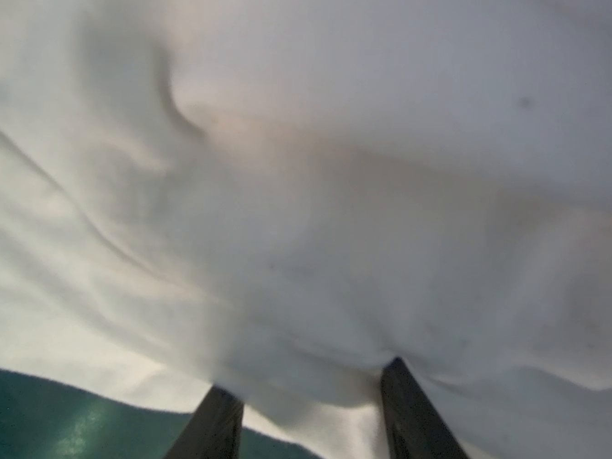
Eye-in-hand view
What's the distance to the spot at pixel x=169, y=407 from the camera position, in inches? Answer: approx. 4.7 in
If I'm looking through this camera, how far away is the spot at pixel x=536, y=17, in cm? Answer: approx. 6.4 cm
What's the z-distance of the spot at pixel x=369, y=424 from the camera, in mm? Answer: approx. 103 mm
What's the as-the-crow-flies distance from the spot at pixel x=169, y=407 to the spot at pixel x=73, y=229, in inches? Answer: approx. 2.8 in
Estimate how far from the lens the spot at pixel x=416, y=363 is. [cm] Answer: approx. 9.9 cm
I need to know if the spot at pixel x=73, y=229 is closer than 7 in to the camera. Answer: yes
